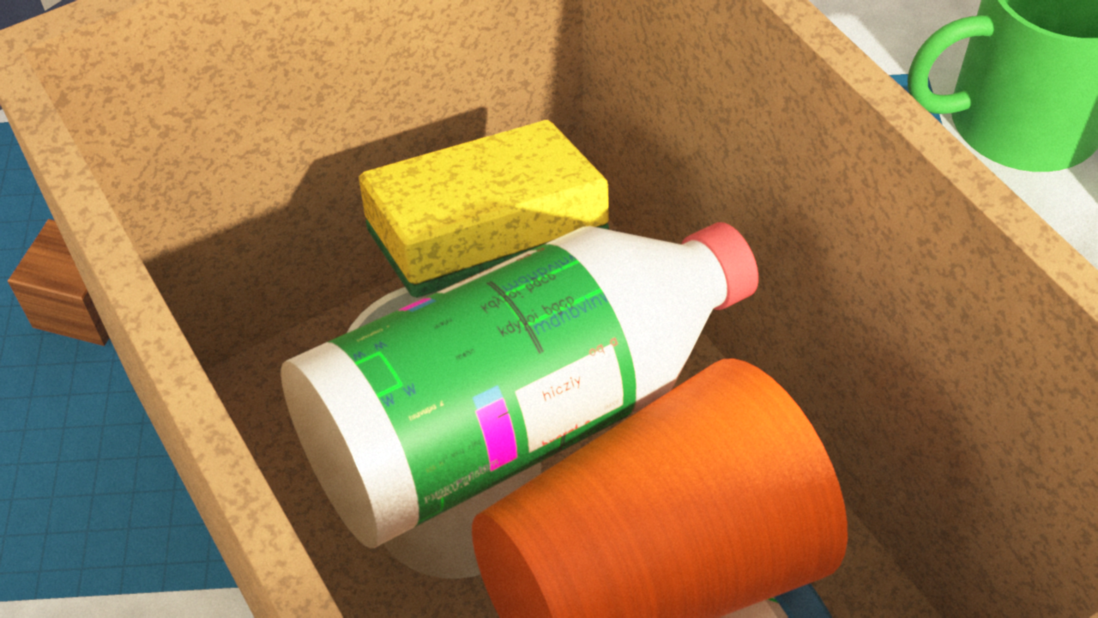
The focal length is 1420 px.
Measure how far the bottle @ (504, 369) and the cup @ (672, 511) are from each other. A rough figure will do. Reply in plain English. roughly 7cm
Please tell me the depth of pixel (1010, 600) as seen from the camera. A rough figure will do. Reply in plain English. Somewhere near 54cm.
How far would I have to move to get from the mug @ (1021, 81) to the sponge @ (480, 204) in a straight line? A rough figure will do. Reply in plain English. The distance is about 31cm.
Tell me how far into the scene the bottle @ (504, 369) sits, measured from the camera. A rough figure will do. Reply in plain English. Approximately 46cm.
Does the mug @ (1021, 81) lie farther from the camera than the cup @ (672, 511)? Write 1 for yes and 0 for no. 1
Which one is closer to the lens, pixel (496, 284) or pixel (361, 123), in this image? Reply in plain English. I'd say pixel (496, 284).
What distance is the sponge @ (480, 204) from the camera at? A rough figure will do. Reply in plain English. It's 56cm away.
I need the actual distance from pixel (1010, 600) to pixel (586, 112), not the on-screen one. A rough figure will do. Reply in plain English. Roughly 30cm in a straight line.
